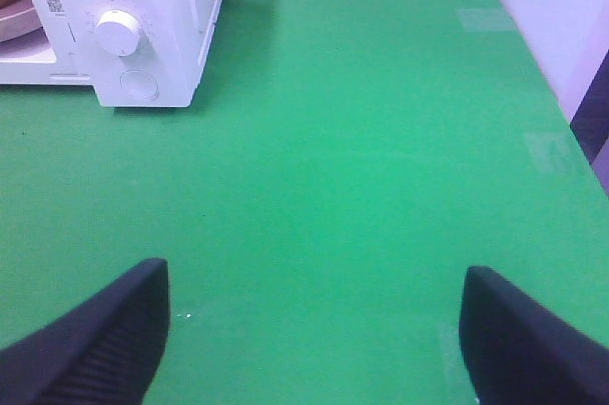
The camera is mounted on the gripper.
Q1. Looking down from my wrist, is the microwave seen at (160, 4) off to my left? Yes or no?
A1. yes

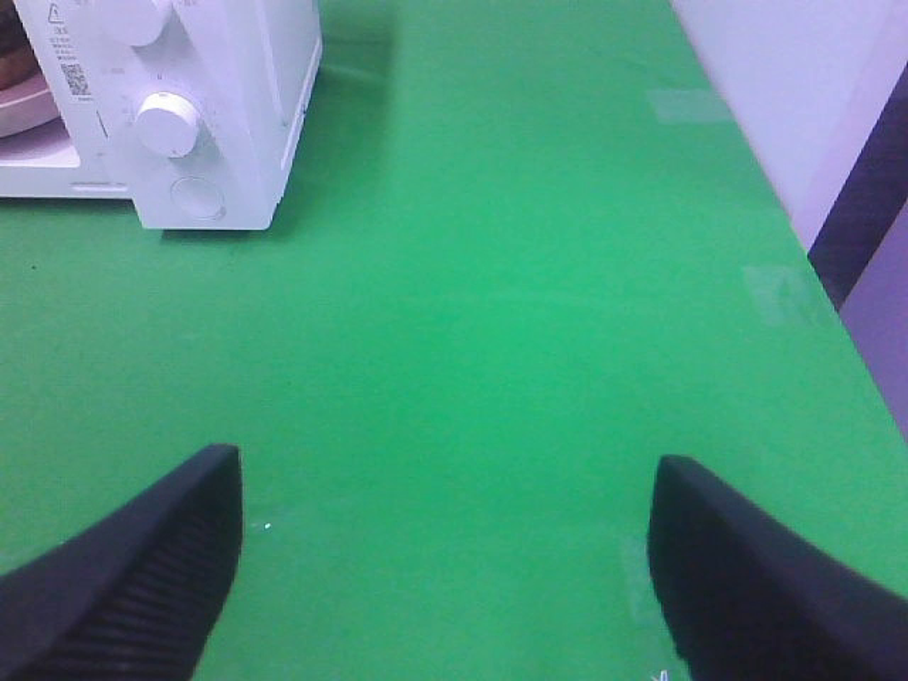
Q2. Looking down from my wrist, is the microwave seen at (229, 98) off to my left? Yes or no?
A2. yes

